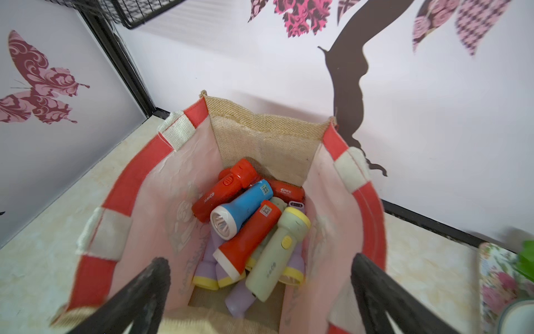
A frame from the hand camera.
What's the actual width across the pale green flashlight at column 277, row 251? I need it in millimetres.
Just about 37 mm.
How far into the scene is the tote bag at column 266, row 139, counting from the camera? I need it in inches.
Looks like 10.5 in.
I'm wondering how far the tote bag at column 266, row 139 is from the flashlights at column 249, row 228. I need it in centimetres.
approx 13.0 cm
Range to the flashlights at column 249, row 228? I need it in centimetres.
Approximately 28.6 cm.
